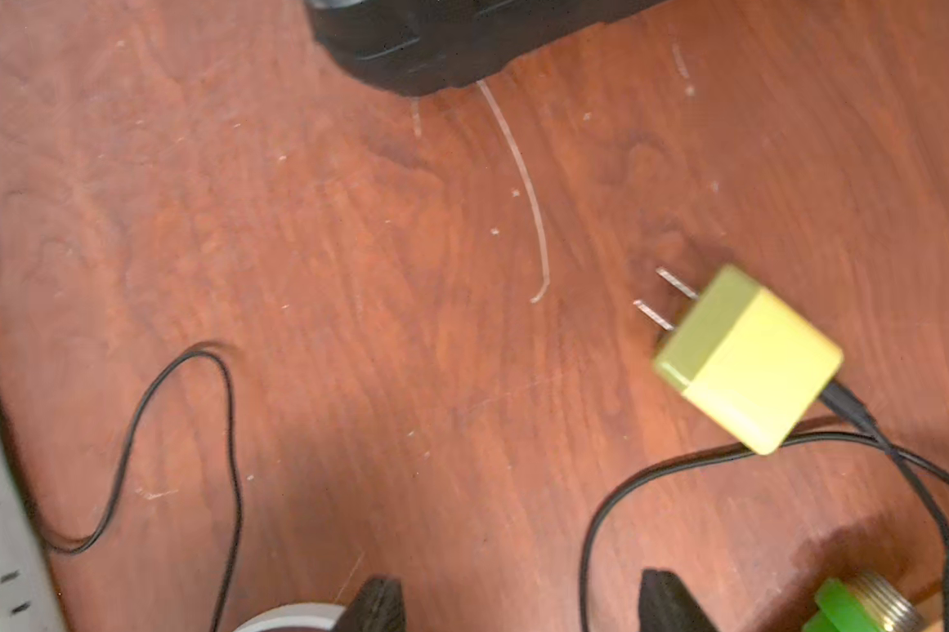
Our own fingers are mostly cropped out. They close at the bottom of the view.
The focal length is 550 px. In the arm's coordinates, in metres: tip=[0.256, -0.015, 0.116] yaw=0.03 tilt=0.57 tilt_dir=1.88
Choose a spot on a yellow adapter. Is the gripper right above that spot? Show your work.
Yellow adapter: at (753, 359)
Going straight down, the gripper lands at: (587, 477)
Error right in the image ≈ 0.051 m
Error up in the image ≈ 0.039 m
Image right, in the arm's axes = (cos(yaw), sin(yaw)) = (cos(0.03), sin(0.03)) = (1.000, 0.030)
Image up, in the arm's axes = (-sin(yaw), cos(yaw)) = (-0.030, 1.000)
Move = error right * image right + error up * image up = 0.051 * (1.000, 0.030) + 0.039 * (-0.030, 1.000) = (0.050, 0.041) m
New position = tip + move = (0.256, -0.015) + (0.050, 0.041) = (0.306, 0.026) m
Length of the move = sqrt(0.050^2 + 0.041^2) = 0.065 m
Lined up (within 0.02 m)? 0.065 >= 0.02, so no
